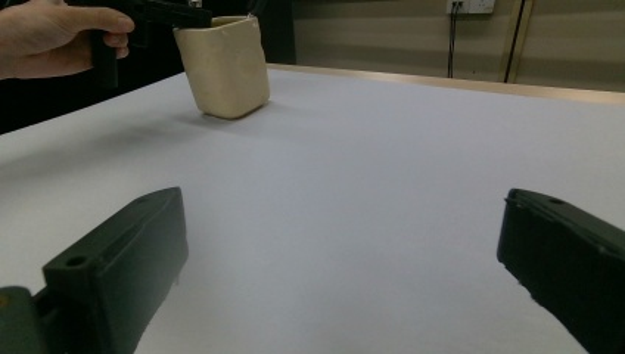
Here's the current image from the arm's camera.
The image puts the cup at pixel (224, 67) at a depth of 14 inches.
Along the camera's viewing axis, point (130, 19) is 13 inches out.
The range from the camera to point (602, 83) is 46 inches.
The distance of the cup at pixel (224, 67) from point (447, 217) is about 11 inches.
